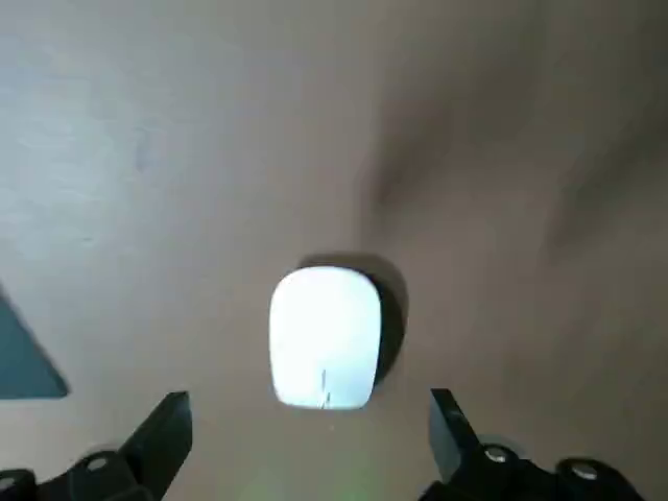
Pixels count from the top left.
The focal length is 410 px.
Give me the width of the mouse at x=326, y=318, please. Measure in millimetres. 59 millimetres
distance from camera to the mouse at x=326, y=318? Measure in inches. 8.2 inches
